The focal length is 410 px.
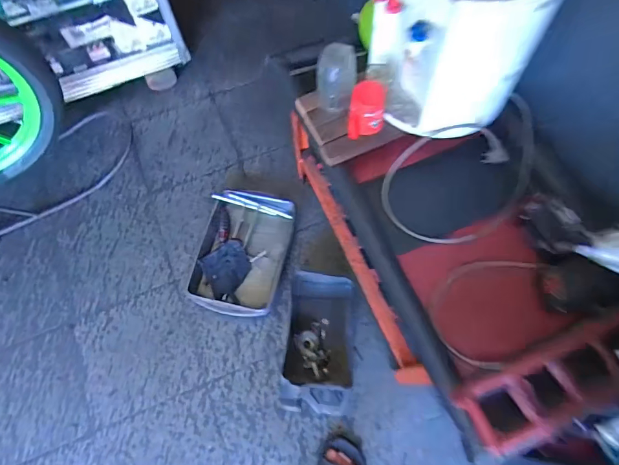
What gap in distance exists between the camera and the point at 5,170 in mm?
1167

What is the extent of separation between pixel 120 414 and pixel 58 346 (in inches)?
10.35

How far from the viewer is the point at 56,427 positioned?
1041 millimetres

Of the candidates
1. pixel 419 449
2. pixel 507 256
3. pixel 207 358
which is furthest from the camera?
pixel 207 358

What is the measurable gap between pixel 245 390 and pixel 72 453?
44.1 cm

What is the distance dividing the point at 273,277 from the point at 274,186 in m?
0.298

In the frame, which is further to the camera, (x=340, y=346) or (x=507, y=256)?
(x=340, y=346)

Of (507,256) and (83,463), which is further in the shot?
(83,463)

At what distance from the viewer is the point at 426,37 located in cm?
69.0

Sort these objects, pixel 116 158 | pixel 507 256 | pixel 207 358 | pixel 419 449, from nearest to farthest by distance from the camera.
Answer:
pixel 507 256, pixel 419 449, pixel 207 358, pixel 116 158

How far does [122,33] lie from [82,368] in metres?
0.981

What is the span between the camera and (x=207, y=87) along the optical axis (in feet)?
4.738

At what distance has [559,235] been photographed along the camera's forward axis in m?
0.765

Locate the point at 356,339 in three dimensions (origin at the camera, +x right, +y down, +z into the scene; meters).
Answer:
(0.120, 0.275, 1.074)

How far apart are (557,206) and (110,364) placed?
1.109 meters

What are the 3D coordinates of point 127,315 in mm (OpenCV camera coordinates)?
(-503, 229, 1144)

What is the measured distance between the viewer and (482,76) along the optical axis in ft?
2.441

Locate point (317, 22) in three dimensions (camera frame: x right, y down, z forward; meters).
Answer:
(0.033, -0.840, 1.661)

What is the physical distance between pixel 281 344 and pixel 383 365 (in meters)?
0.269

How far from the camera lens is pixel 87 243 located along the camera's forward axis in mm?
1231

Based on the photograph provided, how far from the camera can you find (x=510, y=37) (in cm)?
66.8

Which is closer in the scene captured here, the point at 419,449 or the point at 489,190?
the point at 489,190

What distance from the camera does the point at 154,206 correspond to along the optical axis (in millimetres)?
1274
